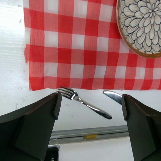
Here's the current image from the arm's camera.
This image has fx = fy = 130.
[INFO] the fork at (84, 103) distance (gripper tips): 21 centimetres
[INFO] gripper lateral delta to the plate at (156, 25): 15 centimetres right
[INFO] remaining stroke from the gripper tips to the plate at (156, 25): 22 centimetres
